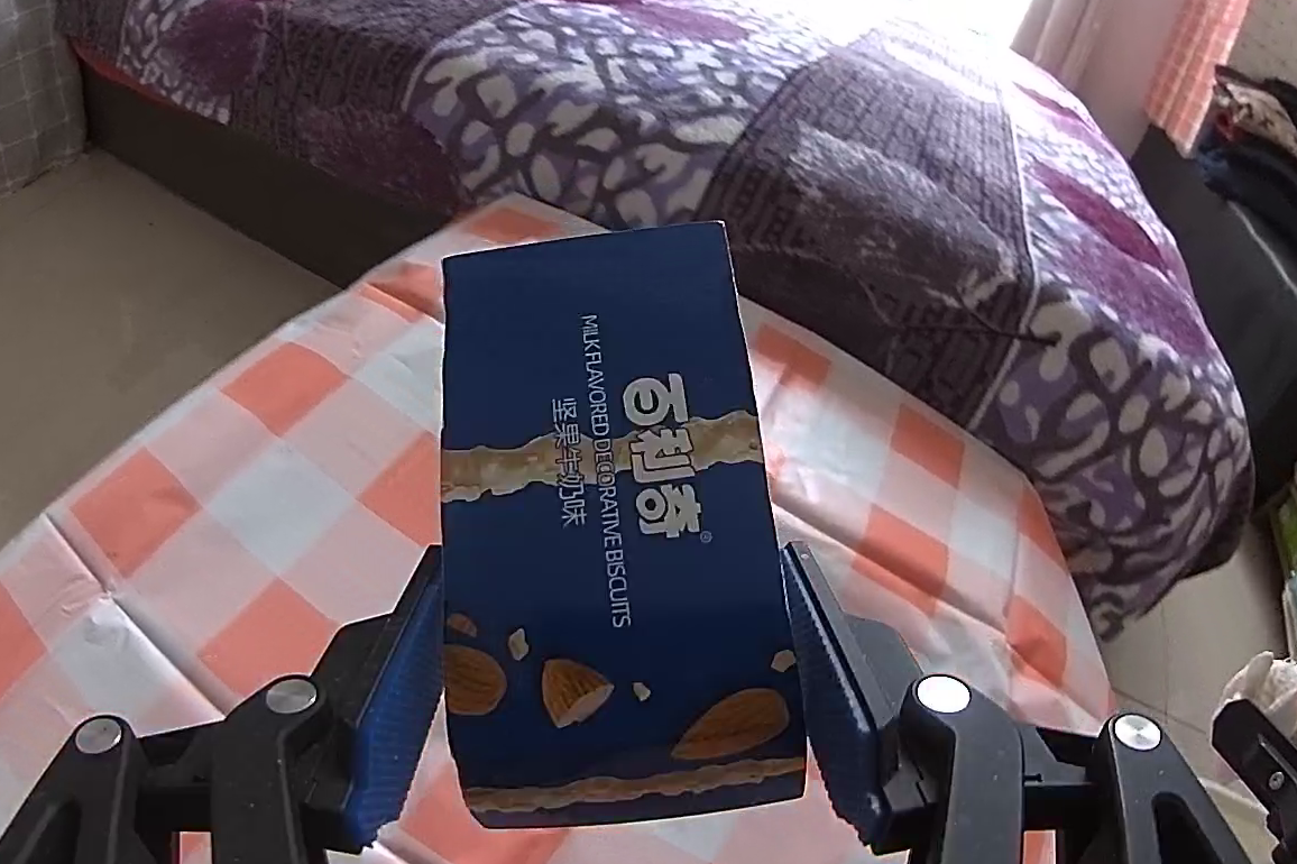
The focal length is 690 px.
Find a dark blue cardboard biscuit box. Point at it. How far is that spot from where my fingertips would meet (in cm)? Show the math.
Where the fingertips would meet: at (617, 572), depth ≈ 13.1 cm
Dark blue cardboard biscuit box: at (622, 674), depth ≈ 9.5 cm
Ahead = object depth − fingertip depth = 9.5 − 13.1 = -3.6 cm
Right of the fingertips ≈ 0.1 cm
Down from the fingertips ≈ 0.7 cm
Total distance = √(ahead² + right² + down²) = √((-3.6)² + 0.1² + 0.7²) = 3.7 cm
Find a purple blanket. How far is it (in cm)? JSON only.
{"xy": [909, 187], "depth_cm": 50.7}
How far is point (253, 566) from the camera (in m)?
0.280
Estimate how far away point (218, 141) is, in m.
0.734
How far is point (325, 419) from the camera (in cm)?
34.7
